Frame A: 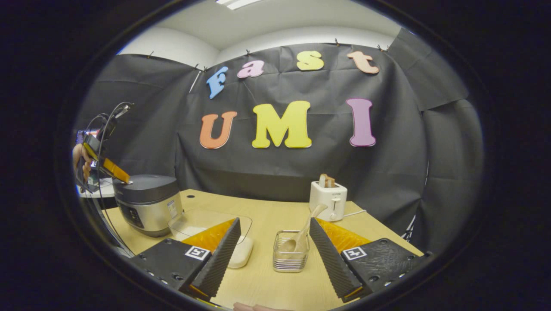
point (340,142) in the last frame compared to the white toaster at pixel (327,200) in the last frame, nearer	the white toaster at pixel (327,200) in the last frame
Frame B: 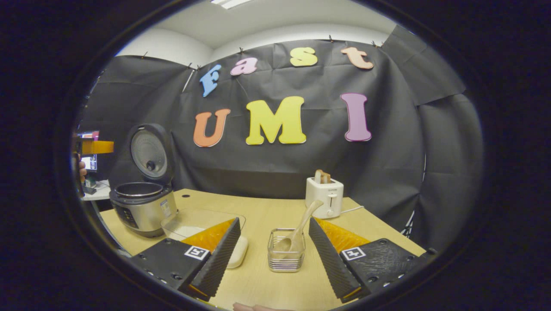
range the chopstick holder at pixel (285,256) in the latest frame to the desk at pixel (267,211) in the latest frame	40 cm
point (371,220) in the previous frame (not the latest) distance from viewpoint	43 cm
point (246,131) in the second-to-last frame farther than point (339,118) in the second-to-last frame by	17 cm
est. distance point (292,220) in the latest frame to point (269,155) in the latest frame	42 cm
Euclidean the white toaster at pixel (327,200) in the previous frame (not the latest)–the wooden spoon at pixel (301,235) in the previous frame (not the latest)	26 cm
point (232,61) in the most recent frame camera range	94 cm
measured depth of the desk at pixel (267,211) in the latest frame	59 cm
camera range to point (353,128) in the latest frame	65 cm
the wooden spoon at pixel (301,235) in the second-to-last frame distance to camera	26 cm
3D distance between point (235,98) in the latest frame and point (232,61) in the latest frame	57 cm
